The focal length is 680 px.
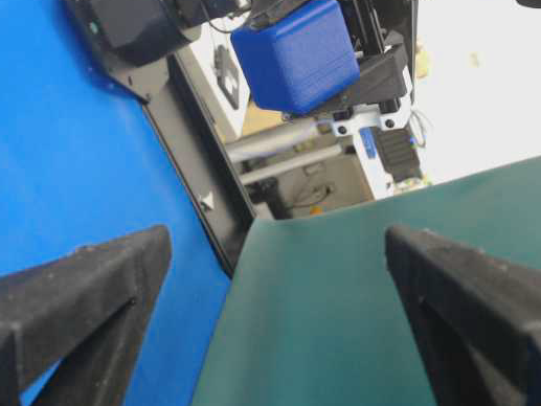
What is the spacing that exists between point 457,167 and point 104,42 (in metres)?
2.259

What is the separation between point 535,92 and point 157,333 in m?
2.353

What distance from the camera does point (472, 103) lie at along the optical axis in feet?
8.892

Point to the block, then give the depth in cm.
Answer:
(298,53), 28.9 cm

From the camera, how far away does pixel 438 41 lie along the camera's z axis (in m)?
2.668

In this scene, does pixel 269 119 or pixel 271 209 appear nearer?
pixel 269 119

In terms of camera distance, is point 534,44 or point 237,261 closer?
point 237,261

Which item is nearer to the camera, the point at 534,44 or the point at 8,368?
the point at 8,368

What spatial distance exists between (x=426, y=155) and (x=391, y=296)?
2.106m

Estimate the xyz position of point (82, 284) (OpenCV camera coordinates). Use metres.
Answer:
(-0.030, 0.013, 0.108)

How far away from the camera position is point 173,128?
2.849ft

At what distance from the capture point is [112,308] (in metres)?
0.121

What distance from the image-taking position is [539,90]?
2663mm

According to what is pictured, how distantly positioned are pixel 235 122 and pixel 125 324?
1140 millimetres

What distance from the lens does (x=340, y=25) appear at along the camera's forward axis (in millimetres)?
302

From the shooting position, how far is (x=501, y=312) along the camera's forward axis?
0.328 ft

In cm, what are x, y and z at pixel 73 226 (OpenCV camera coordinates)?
(-17.6, 2.1, 61.5)

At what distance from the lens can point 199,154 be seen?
92.8cm
